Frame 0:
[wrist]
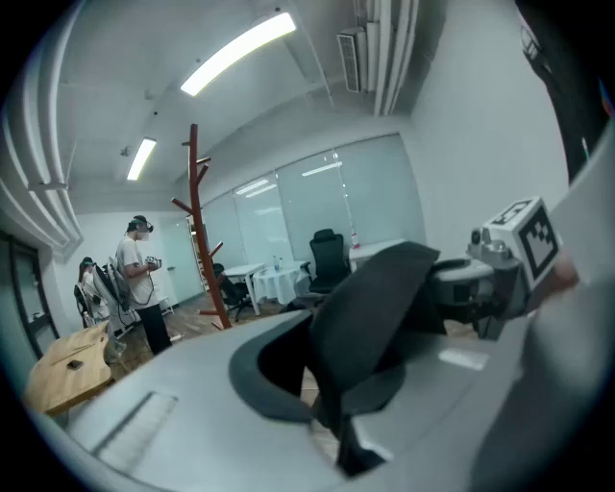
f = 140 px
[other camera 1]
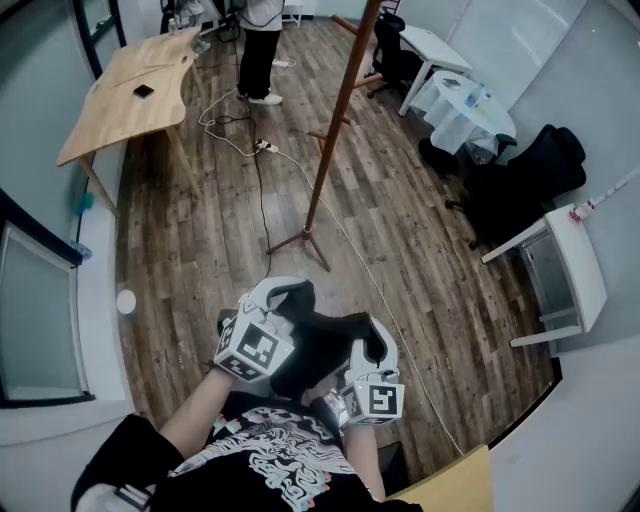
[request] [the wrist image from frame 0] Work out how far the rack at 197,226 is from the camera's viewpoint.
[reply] about 0.5 metres
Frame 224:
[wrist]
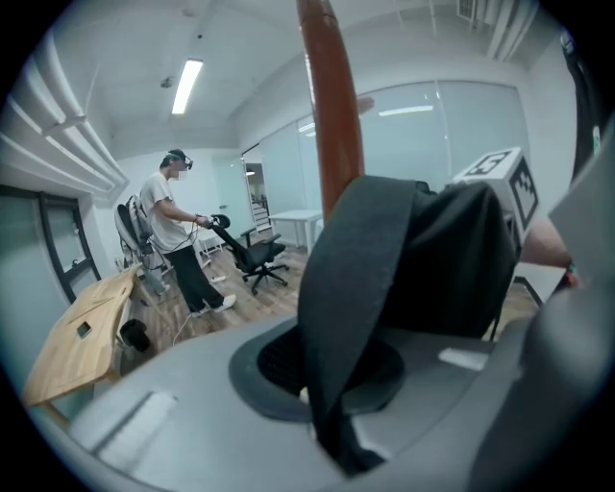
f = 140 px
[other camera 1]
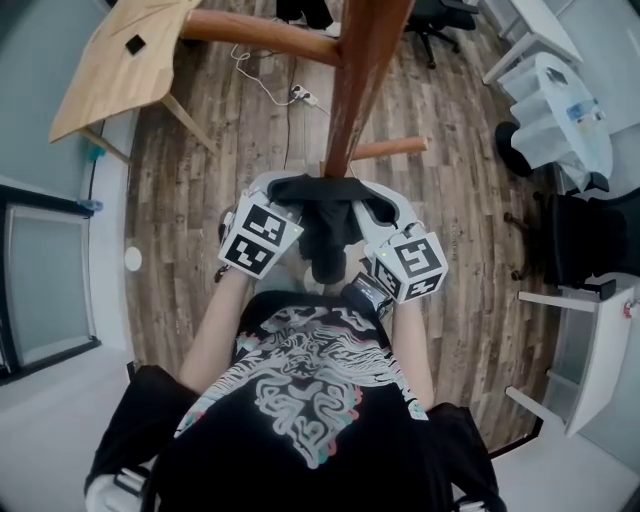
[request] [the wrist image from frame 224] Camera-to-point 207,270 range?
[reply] about 2.4 metres
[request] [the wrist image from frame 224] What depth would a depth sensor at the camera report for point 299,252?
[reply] about 2.8 metres
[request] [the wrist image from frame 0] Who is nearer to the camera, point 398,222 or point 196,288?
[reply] point 398,222
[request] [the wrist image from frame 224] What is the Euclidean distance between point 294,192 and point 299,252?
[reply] about 1.2 metres
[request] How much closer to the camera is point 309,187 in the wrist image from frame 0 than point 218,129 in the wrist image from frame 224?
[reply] 0.5 metres
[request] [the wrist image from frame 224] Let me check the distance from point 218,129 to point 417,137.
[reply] about 4.4 metres
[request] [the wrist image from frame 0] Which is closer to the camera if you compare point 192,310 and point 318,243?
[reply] point 318,243
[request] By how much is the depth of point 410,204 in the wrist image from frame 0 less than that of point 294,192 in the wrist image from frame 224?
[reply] 0.8 metres
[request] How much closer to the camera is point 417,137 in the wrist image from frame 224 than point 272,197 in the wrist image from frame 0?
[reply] 1.3 metres
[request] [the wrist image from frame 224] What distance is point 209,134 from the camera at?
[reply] about 2.8 metres
